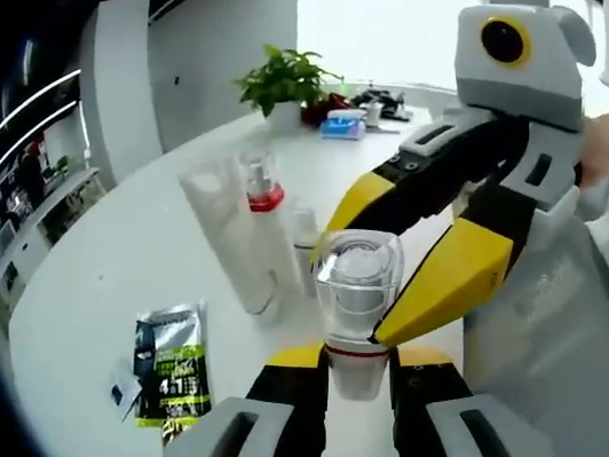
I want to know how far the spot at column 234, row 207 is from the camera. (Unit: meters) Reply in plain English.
From where the picture was taken, the spot at column 234, row 207 is about 0.179 m away.

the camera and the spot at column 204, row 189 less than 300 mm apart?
Yes

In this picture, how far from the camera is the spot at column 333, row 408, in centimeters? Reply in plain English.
The spot at column 333, row 408 appears at a camera distance of 17.2 cm.

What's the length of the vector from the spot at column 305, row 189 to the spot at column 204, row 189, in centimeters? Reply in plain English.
A straight line from the spot at column 305, row 189 to the spot at column 204, row 189 would be 35.9 cm long.

